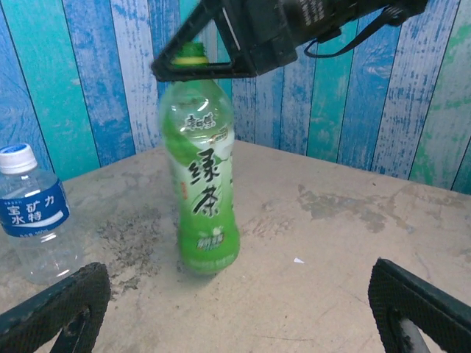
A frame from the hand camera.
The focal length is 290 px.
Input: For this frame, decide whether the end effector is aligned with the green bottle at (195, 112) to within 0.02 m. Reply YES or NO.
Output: NO
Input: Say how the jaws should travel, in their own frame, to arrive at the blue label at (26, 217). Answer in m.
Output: 0.21 m to the left / 0.09 m down / 0.17 m forward
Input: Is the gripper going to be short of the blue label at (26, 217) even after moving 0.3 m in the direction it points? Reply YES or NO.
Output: NO
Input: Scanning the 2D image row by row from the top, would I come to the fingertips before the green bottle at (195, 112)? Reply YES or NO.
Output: NO
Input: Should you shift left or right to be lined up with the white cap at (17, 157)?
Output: Left
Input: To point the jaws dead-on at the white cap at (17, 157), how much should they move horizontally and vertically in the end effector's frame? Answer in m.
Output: 0.22 m to the left / 0.04 m down
